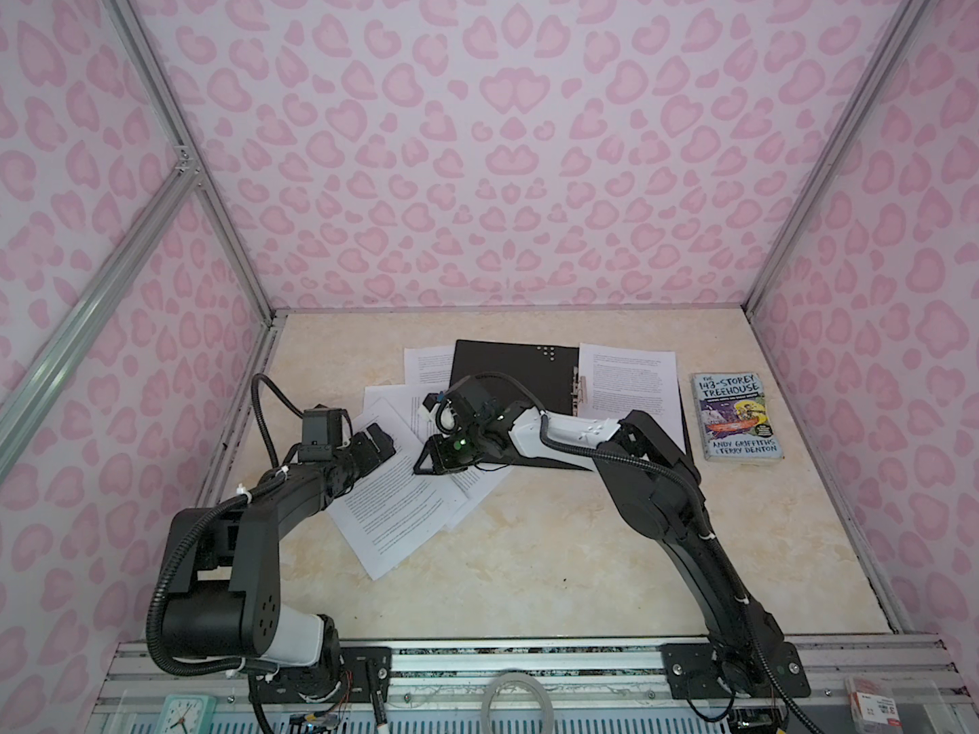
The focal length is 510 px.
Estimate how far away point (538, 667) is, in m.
0.76
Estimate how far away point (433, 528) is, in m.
0.89
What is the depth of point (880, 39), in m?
0.82
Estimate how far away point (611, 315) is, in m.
1.23
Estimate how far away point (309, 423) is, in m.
0.74
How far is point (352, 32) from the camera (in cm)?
82.2
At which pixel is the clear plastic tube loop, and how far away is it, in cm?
(538, 687), 73.7 cm
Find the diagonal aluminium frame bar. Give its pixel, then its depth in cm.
(111, 278), 73.2 cm
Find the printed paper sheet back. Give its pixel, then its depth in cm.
(423, 367), 112.9 cm
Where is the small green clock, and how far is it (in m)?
(180, 713), 0.702 m
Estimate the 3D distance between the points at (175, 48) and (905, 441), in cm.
136.0
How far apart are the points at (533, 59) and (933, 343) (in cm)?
78.3
